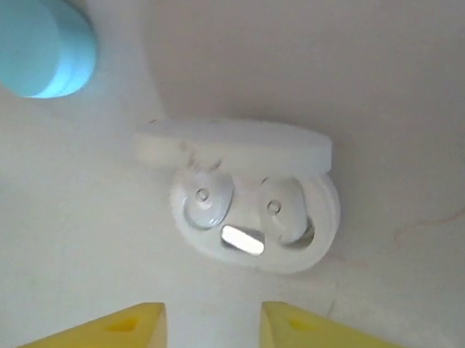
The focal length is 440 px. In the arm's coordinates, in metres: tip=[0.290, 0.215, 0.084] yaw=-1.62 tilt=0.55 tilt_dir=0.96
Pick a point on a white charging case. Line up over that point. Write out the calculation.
White charging case: pixel (256, 235)
Where the gripper would land: (288, 246)
Offset right in the picture ≈ -0.011 m
Offset up in the picture ≈ 0.002 m
Picture right, in the arm's axes = (cos(yaw), sin(yaw)) = (cos(-1.62), sin(-1.62)) = (-0.049, -0.999)
Picture up, in the arm's axes = (-sin(yaw), cos(yaw)) = (0.999, -0.049)
Move = offset right * picture right + offset up * picture up = -0.011 * (-0.049, -0.999) + 0.002 * (0.999, -0.049) = (0.003, 0.011) m
New position = tip + move = (0.290, 0.215) + (0.003, 0.011) = (0.293, 0.226) m
Distance to move = sqrt(0.003^2 + 0.011^2) = 0.011 m
Lined up already (within 0.02 m)? 0.011 < 0.02, so yes
